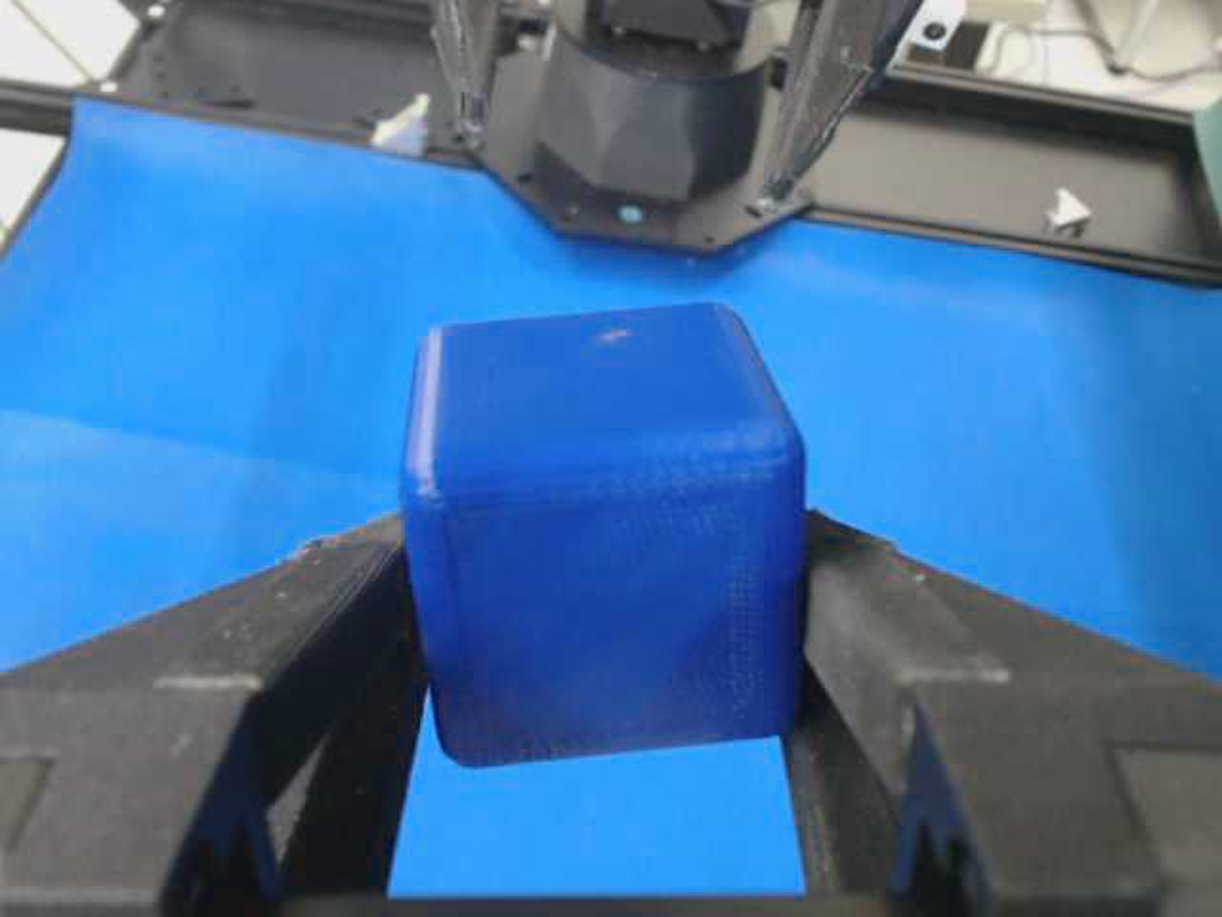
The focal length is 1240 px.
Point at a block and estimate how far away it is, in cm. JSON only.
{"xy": [602, 526], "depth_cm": 11.4}
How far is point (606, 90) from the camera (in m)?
0.617
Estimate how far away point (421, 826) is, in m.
0.446
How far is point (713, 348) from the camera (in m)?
0.130
